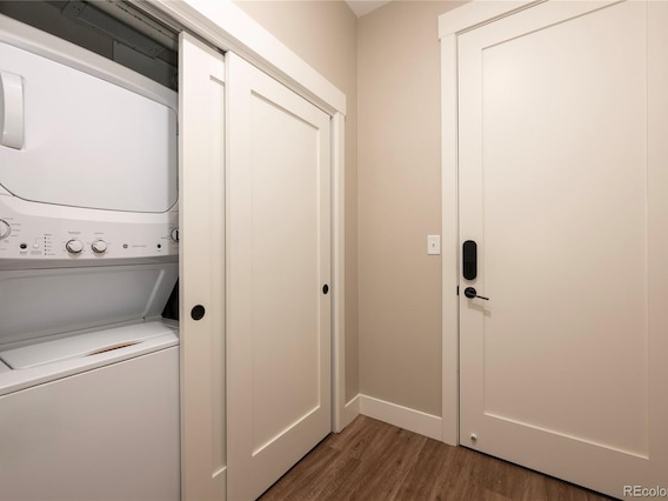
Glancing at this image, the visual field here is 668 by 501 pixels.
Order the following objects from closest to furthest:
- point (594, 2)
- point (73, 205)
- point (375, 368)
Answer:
point (73, 205)
point (594, 2)
point (375, 368)

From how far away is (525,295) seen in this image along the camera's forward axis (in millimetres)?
1689

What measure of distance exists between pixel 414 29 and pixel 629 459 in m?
2.49

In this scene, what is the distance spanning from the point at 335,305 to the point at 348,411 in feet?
2.39

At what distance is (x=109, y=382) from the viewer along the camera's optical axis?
0.98 metres

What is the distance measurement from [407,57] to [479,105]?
1.91ft

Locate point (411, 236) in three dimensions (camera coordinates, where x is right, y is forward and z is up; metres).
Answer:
(0.48, 2.01, 0.08)

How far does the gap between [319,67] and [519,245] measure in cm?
148

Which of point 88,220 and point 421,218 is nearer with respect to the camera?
point 88,220

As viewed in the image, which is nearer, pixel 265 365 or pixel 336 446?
pixel 265 365

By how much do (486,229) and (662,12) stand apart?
1126 mm

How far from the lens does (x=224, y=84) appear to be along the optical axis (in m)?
1.32

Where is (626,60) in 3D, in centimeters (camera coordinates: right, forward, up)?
(131, 147, 85)

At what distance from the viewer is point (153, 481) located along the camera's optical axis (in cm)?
110

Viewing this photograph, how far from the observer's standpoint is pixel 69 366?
0.91 metres

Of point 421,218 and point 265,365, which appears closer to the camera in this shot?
point 265,365

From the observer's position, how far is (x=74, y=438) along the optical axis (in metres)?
0.90

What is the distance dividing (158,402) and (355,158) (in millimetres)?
1797

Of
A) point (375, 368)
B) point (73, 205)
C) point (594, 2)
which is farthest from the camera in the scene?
point (375, 368)

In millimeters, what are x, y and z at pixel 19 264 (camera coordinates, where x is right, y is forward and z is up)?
(-961, 933, -41)

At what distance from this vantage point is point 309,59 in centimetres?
174

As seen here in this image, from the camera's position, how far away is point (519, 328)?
1700 millimetres

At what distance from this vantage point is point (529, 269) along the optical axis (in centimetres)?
168
